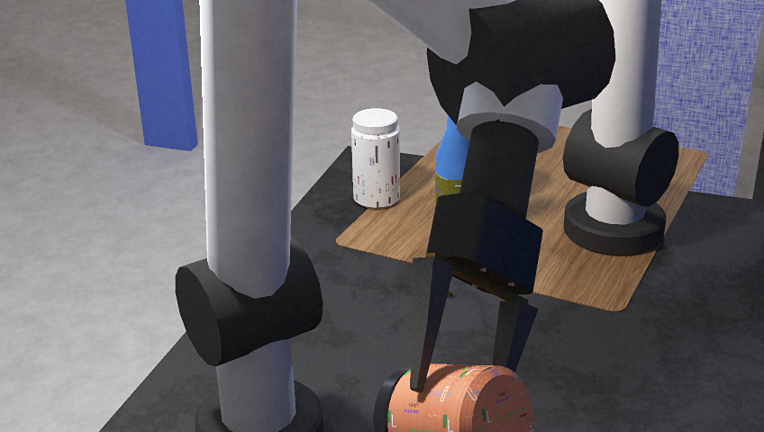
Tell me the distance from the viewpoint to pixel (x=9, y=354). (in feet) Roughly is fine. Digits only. 8
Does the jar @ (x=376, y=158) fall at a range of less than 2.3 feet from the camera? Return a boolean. false
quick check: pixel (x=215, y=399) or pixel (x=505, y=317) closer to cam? pixel (x=505, y=317)
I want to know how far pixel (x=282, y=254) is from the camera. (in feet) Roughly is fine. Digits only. 3
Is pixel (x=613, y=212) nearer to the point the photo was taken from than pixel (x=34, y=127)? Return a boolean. true
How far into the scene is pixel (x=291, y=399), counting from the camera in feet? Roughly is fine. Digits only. 4
